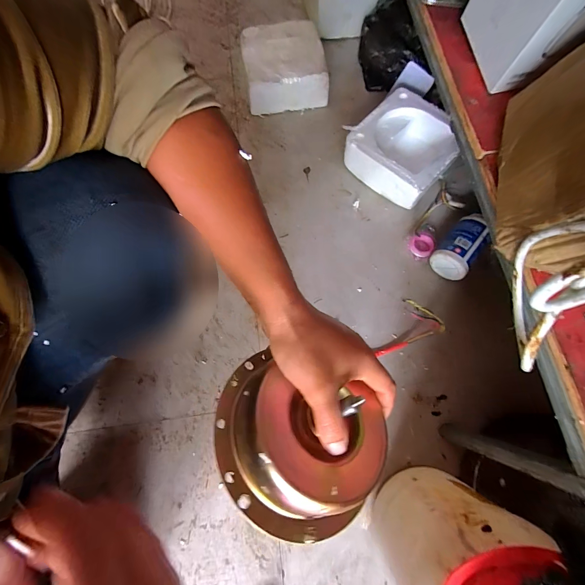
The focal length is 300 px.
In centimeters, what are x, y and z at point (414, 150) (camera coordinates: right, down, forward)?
(26.6, -31.2, 66.6)

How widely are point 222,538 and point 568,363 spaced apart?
1.748 feet

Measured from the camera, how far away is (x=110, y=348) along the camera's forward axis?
9.56 inches

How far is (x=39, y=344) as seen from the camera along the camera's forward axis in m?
0.218

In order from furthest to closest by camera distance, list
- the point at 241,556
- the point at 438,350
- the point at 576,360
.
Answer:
the point at 438,350, the point at 241,556, the point at 576,360

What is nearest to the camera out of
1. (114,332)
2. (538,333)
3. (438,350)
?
(538,333)

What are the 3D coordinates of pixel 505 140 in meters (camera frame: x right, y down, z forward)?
(0.230, -0.164, 0.327)

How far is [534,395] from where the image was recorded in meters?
0.503

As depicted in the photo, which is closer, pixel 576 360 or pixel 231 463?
pixel 231 463

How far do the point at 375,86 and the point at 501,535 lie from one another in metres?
0.886

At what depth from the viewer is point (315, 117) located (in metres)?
0.737

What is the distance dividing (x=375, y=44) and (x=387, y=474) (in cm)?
91.0

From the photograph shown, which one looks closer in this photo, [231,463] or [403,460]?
[231,463]

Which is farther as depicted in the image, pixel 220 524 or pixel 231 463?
pixel 220 524

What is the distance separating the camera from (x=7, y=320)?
6.67 inches

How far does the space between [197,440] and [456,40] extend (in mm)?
724

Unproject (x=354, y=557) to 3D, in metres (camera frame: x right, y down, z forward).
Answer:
(0.097, 0.417, 0.477)

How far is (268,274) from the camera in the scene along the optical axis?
0.729 ft

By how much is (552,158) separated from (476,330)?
1.172 ft

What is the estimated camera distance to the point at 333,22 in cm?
77.5

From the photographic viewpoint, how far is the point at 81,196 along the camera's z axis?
7.31 inches

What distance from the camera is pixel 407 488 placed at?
1.438ft

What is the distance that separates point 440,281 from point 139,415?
62.4cm
